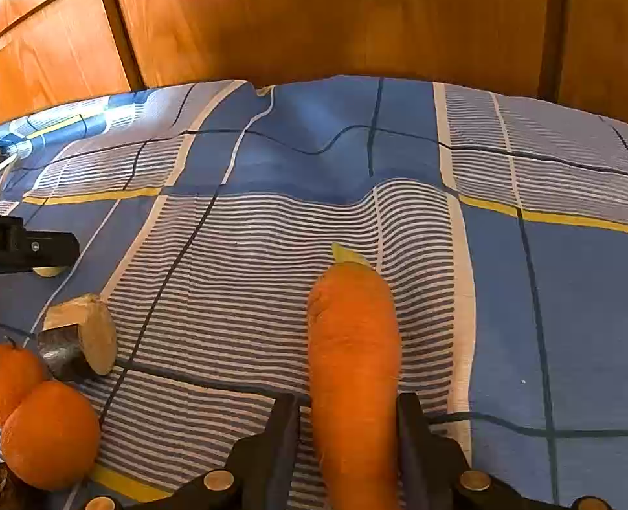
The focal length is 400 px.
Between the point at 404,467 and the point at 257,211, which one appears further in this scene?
the point at 257,211

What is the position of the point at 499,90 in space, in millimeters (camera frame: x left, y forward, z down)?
(-154, 295, -145)

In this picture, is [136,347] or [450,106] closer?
[136,347]

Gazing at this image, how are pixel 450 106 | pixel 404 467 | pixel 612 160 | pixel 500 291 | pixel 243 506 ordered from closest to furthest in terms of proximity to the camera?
pixel 243 506 → pixel 404 467 → pixel 500 291 → pixel 612 160 → pixel 450 106

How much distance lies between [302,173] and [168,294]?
9.9 centimetres

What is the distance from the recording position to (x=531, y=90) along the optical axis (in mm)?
285

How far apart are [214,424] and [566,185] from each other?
210 millimetres

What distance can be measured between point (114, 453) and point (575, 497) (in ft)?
0.53

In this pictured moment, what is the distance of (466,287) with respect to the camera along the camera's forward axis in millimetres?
132

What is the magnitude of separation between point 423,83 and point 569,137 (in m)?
0.11

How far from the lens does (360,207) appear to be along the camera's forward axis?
18.5 centimetres

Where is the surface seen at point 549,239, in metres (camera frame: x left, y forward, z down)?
(-0.110, 0.164, -0.010)

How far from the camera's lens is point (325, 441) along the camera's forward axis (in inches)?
3.95

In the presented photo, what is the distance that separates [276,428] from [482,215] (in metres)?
0.14

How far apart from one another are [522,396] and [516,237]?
0.269 ft

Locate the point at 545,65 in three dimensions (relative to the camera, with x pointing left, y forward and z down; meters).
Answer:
(-0.188, 0.266, -0.165)

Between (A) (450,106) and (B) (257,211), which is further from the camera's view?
(A) (450,106)

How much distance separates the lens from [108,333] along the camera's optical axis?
152 mm

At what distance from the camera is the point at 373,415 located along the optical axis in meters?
0.10

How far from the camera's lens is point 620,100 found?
0.26 metres

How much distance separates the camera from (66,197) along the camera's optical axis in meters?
0.27

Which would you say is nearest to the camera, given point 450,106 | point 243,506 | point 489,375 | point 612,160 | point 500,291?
point 243,506

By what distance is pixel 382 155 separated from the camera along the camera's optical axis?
0.649ft
